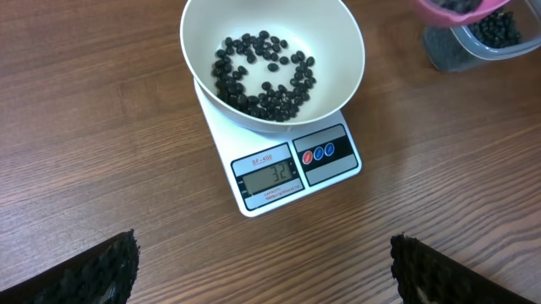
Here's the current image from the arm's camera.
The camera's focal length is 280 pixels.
- Looking through the wrist camera, do I go up or down to face the white bowl @ (316, 25) head-on?
- Should be up.
- How far ahead, along the approach direction, is the white bowl @ (316, 25) from the gripper fingers (centimeters)?
- The white bowl @ (316, 25): 25.9 cm.
- Operator check: the white bowl @ (316, 25) left or right of TCP?
- Pretty sure it's right.
- Tell me how much farther the gripper must advance to line up with the grey display @ (275, 174). Use centimeters.
- It's 18.3 cm.
- What's the horizontal offset of the grey display @ (275, 174) from the tool tip in this view (centimeters)?
- Close to 0.4 cm right.
